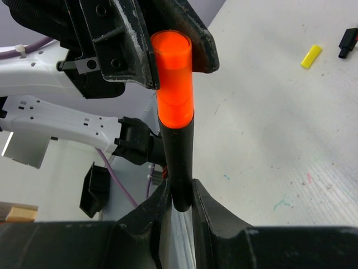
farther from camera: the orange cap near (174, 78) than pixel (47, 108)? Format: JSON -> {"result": false}
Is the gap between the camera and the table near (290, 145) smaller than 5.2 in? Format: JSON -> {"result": false}
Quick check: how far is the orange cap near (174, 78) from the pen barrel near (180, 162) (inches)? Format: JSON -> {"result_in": 1.8}
